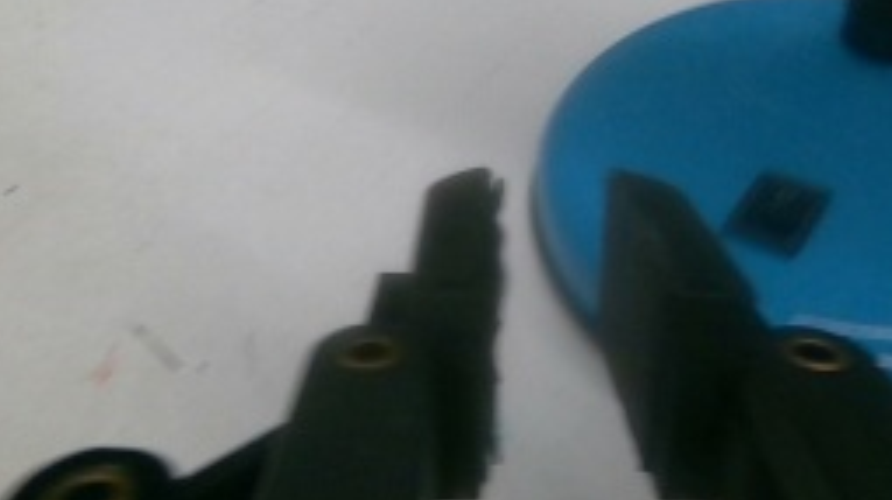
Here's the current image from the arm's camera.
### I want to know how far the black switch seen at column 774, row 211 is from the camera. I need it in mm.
around 158 mm

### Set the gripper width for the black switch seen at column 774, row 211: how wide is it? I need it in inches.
around 0.6 in

